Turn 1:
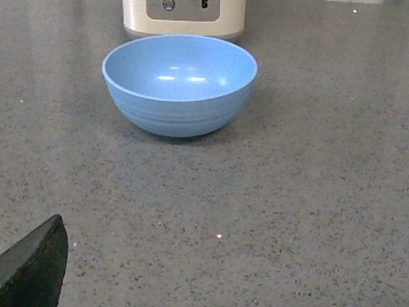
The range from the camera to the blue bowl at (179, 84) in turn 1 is 47.3 cm.
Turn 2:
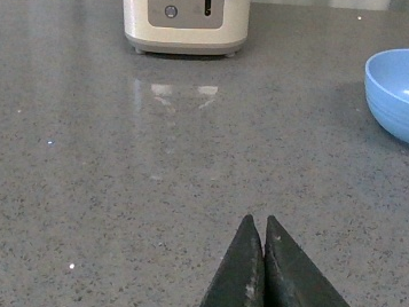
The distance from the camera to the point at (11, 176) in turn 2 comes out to 36.9 cm.
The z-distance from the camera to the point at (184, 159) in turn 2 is 39.8 cm.
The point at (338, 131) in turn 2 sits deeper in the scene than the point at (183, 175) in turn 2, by 6.6 cm.
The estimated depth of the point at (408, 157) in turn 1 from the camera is 40.0 cm.
